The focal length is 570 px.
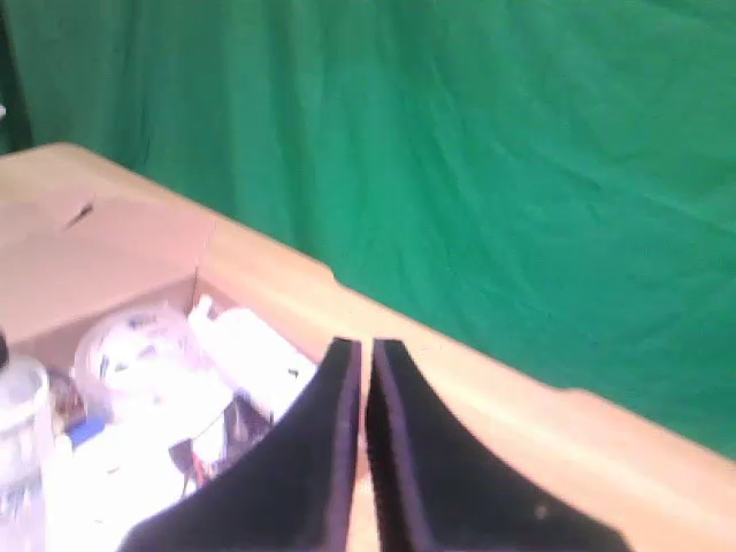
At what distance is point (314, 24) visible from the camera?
41.04 inches

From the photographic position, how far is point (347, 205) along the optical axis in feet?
3.794

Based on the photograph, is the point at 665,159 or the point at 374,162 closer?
the point at 665,159

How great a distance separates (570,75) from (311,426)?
0.901 meters

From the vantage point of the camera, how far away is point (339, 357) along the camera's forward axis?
107mm

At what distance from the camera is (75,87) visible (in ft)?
4.374

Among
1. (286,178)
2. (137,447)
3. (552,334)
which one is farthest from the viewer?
(286,178)

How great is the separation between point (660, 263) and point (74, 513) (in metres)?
0.842

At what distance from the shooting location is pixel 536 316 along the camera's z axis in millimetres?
1033

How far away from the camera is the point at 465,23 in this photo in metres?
0.919

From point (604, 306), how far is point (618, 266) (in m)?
0.077

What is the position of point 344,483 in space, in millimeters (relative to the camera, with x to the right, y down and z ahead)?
(-3, 28, 69)

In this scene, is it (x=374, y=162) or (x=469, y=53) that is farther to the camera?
(x=374, y=162)

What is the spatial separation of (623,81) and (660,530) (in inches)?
23.78

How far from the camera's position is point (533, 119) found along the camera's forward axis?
3.009 feet

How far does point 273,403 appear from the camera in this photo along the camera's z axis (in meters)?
0.483

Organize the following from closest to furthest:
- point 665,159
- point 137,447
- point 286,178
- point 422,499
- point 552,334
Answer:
point 422,499 → point 137,447 → point 665,159 → point 552,334 → point 286,178

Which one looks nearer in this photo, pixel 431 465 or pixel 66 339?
pixel 431 465

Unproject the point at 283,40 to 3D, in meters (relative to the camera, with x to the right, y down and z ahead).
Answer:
(-0.155, -0.405, 1.073)

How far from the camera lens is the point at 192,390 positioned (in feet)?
1.696

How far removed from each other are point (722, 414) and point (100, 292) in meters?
0.943

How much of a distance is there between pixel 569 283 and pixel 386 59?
50.6 cm

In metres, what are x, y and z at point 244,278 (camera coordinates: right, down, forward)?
(-0.162, 0.032, 0.756)
